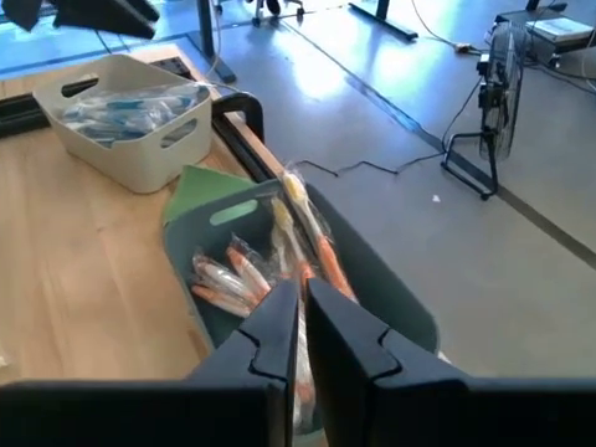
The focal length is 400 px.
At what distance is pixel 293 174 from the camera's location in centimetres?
36.4

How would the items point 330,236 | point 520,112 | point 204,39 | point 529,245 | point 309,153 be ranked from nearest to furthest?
point 330,236 < point 529,245 < point 309,153 < point 520,112 < point 204,39

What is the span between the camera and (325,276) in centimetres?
32.3

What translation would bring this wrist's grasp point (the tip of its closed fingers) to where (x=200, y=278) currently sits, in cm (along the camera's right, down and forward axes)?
(-8.6, 2.9, 23.3)

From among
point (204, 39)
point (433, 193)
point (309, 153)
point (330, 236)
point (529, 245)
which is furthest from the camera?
point (204, 39)

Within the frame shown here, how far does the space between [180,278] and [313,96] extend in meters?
2.179

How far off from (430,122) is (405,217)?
2.511ft

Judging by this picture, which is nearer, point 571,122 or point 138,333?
point 138,333

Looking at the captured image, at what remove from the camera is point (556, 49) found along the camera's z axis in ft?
8.736

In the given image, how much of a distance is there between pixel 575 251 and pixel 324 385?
1880mm

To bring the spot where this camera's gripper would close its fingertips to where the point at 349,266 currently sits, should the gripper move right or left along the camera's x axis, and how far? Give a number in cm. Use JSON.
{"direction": "right", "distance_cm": 4.0}

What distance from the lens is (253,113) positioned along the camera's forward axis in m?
0.573

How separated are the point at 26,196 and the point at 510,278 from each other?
1540 millimetres

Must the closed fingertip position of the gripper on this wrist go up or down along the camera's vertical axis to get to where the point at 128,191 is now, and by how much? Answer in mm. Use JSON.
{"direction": "up", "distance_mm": 57}

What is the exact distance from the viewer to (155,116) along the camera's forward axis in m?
0.453

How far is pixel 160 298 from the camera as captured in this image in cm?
36.7

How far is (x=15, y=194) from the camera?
0.449 meters

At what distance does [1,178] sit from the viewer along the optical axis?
468 mm

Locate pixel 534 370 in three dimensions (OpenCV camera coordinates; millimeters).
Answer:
(720, 450, 1275)

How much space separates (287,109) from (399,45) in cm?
115.9

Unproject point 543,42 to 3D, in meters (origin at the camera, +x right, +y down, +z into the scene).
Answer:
(1.561, -1.156, 2.681)

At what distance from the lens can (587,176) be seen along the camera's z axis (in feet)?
6.432

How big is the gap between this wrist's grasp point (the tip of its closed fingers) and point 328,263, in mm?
215

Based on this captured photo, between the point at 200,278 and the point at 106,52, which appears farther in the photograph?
the point at 106,52

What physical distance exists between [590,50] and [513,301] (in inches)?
89.31

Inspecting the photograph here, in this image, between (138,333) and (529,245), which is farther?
(529,245)

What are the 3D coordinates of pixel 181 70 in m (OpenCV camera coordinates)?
(-0.189, -0.249, 0.639)
